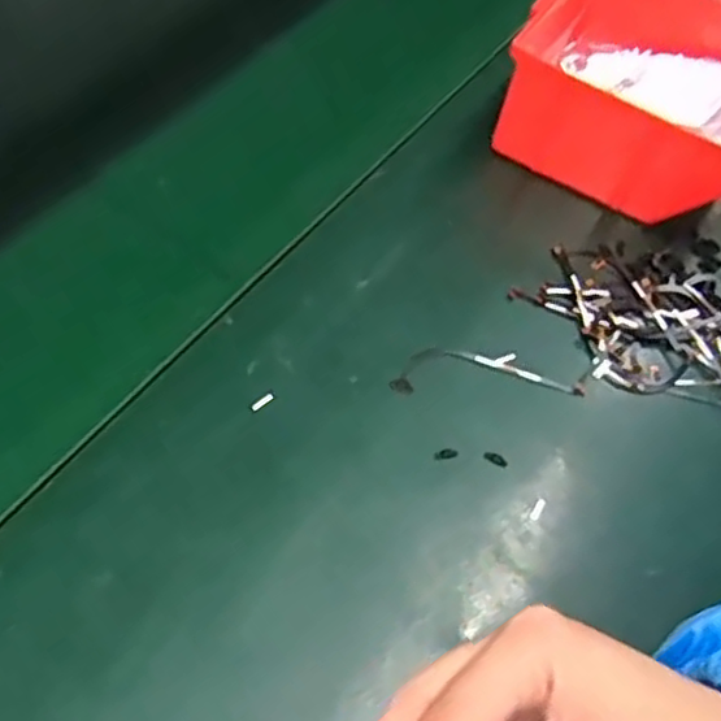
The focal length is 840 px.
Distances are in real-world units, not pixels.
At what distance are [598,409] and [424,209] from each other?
138 mm

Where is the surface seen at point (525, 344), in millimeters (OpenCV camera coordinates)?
(78, -6, 410)

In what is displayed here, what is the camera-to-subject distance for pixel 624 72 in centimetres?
49.6

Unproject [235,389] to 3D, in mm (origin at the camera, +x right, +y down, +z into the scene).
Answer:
(-57, 14, 375)

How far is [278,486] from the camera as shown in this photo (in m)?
0.349

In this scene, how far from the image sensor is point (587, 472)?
37.2 centimetres

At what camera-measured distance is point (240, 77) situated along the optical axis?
0.454 metres

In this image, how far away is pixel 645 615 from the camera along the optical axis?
0.335 m

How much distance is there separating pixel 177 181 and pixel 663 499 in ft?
0.926

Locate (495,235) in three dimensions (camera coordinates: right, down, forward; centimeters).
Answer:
(7.0, -6.4, 45.4)

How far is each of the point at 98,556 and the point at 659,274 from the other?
0.308m

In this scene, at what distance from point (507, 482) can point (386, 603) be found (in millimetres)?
80

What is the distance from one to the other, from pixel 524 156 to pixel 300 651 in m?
0.292

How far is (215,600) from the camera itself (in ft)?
1.056

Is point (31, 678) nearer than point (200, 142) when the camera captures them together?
Yes

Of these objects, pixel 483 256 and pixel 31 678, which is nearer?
pixel 31 678

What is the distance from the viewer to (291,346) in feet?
1.280

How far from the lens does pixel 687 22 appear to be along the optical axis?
1.615 ft

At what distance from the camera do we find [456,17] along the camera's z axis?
19.17 inches

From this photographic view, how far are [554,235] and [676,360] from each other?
0.306 feet
